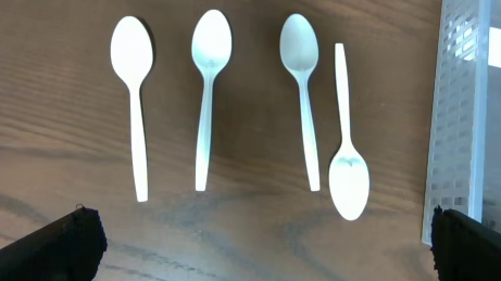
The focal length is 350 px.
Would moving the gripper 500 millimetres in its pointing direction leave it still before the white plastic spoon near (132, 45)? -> Nope.
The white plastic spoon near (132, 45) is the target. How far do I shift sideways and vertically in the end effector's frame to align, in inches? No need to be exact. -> It's 5 inches to the left and 1 inch down in the gripper's frame.
